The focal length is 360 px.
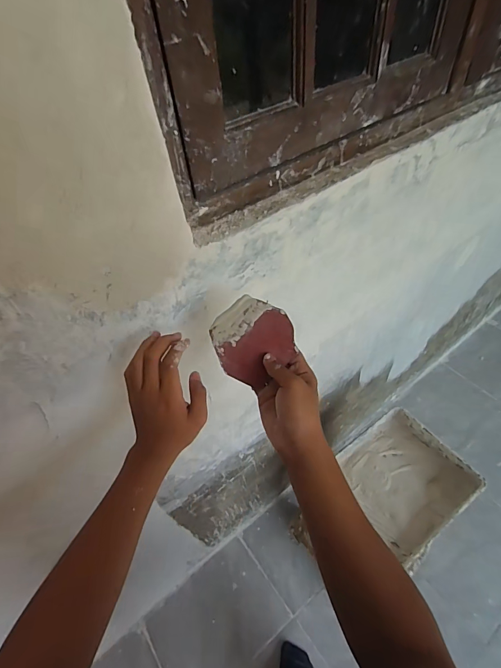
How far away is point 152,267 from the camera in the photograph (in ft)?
1.340

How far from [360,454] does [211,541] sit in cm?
57.3

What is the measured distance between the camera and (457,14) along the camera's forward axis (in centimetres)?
51.8

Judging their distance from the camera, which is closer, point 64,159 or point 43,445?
point 64,159

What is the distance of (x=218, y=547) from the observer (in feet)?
4.041

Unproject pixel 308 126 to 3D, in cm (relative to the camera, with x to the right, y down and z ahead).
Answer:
(7.5, -26.9, 47.0)

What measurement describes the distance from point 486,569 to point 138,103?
149.0cm

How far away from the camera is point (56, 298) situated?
36.4 centimetres

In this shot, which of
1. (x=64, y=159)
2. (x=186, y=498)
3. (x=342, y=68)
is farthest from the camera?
(x=186, y=498)

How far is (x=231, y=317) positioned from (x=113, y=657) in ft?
4.071

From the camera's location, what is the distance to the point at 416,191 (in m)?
0.654

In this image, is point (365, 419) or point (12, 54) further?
point (365, 419)

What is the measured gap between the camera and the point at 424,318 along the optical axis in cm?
113.8

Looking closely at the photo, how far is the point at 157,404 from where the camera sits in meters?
0.403

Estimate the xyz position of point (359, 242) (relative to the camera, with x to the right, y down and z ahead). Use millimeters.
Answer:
(197, -165, 646)

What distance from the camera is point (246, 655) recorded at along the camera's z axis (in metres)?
1.036

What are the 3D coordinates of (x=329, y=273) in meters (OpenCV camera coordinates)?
(0.143, -0.109, 0.648)

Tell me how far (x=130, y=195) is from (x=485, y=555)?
4.706 ft

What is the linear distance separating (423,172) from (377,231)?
0.122 meters

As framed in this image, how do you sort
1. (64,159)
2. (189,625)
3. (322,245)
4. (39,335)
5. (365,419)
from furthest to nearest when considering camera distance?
(365,419)
(189,625)
(322,245)
(39,335)
(64,159)

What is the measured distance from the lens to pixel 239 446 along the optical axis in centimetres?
87.0

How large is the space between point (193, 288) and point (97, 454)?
0.307m

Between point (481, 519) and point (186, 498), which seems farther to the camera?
point (481, 519)
